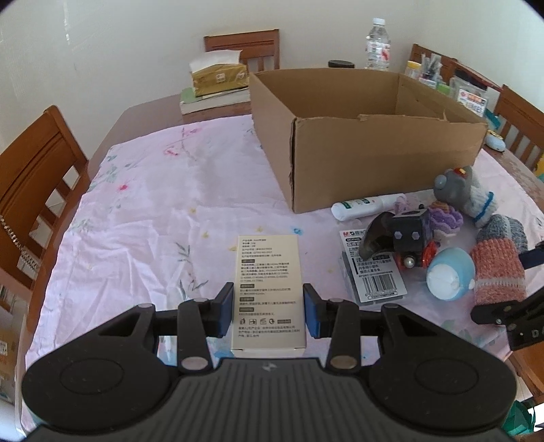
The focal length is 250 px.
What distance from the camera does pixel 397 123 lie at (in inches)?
7.98

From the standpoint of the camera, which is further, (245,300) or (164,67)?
(164,67)

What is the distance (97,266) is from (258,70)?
1.30 metres

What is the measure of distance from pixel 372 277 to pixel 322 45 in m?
1.47

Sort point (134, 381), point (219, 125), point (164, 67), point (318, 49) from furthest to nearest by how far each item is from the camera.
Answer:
1. point (318, 49)
2. point (164, 67)
3. point (219, 125)
4. point (134, 381)

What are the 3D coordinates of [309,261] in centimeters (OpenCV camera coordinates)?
(3.7, 3.0, 22.9)

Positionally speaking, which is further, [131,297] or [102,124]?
[102,124]

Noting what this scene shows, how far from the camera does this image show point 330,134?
0.668 feet

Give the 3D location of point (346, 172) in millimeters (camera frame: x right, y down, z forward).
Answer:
(77, -56, 239)

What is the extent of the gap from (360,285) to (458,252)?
0.09 meters

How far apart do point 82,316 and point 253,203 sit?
222 millimetres

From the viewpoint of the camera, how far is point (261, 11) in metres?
0.96

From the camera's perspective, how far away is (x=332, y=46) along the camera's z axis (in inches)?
45.76

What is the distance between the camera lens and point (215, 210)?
278 mm

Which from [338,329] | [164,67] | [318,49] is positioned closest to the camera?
[338,329]

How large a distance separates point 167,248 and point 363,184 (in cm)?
21.6

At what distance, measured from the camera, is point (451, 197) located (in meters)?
0.21

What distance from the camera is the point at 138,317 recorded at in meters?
0.08

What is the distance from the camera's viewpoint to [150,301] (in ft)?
0.66

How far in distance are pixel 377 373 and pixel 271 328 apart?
0.09 metres

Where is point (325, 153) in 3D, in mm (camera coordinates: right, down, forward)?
(51, -68, 218)

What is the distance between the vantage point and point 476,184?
226mm

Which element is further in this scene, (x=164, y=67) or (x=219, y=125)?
(x=164, y=67)
